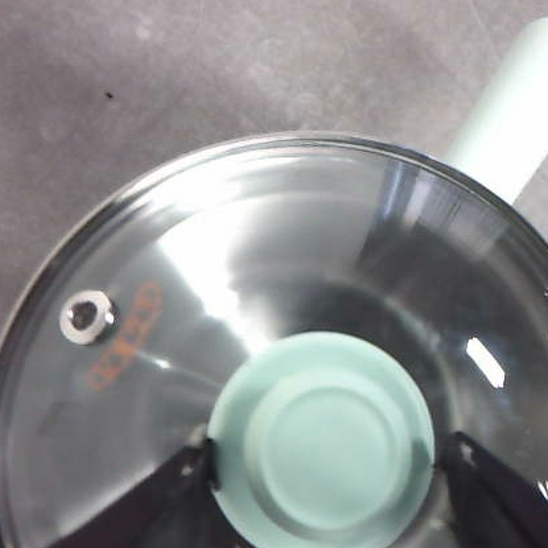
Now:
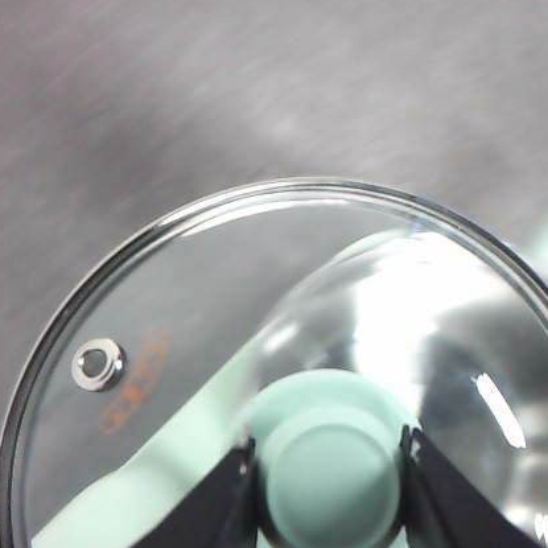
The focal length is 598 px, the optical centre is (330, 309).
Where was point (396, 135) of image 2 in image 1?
[289, 32]
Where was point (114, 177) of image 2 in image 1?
out of view
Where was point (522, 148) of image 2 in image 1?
[448, 39]
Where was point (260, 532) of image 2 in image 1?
moved
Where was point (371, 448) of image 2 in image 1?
moved
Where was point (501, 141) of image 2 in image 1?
[422, 33]
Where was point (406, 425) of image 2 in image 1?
moved
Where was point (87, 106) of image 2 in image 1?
out of view
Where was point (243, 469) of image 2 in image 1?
on the gripper
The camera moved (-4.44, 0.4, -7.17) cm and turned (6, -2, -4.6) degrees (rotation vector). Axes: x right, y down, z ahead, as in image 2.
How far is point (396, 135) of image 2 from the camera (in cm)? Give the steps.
Same point in image 1: (289, 32)
Lens distortion: small
Without the rotation = (289, 32) rotated by (-6, 2, 4.6) degrees = (330, 104)
Disparity in x = 330 - 396 = -66 px
Pixels from centre = 330 - 330 = 0 px
Depth = (focal length * move right - pixels from centre * move ahead) / disparity = (598 * (-4.44) - 0 * (-7.17)) / (-66) = (-2655.12 - 0) / (-66) = -2655.12 / (-66) = 40.2 cm
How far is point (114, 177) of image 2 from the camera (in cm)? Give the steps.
Same point in image 1: out of view, so can't triangulate
Depth by eye ≈ 38.4 cm
